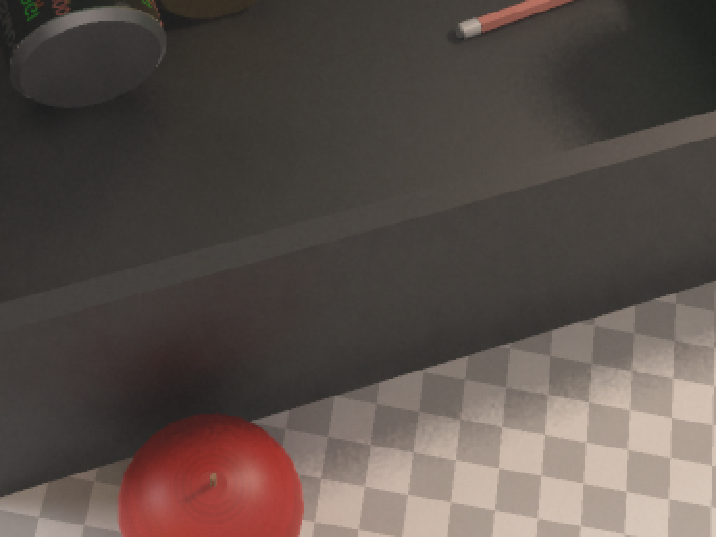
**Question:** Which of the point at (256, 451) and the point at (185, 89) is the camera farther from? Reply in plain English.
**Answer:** Of the point at (256, 451) and the point at (185, 89), the more remote from the camera is the point at (185, 89).

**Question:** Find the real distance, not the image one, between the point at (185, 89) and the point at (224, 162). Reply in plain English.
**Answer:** The Euclidean distance from the point at (185, 89) to the point at (224, 162) measures 1.8 inches.

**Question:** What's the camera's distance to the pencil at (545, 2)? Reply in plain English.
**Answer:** In camera coordinates, the pencil at (545, 2) has a depth of 26.0 inches.

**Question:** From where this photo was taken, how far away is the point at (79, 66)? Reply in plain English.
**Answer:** The camera's distance to the point at (79, 66) comes out to 22.6 inches.

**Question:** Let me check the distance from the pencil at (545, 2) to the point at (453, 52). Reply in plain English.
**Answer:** The distance separating the pencil at (545, 2) and the point at (453, 52) is roughly 2.2 inches.

